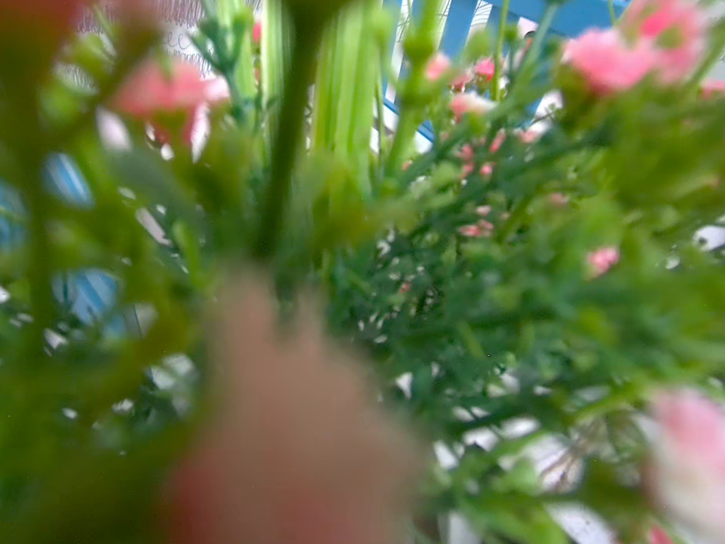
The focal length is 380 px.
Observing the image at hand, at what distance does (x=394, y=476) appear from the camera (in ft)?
0.201

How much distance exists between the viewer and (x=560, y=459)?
0.063 metres

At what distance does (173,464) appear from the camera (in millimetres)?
42

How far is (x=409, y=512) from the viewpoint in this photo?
0.064 meters

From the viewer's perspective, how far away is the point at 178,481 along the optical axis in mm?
48

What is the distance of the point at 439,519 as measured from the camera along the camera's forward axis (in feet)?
0.253
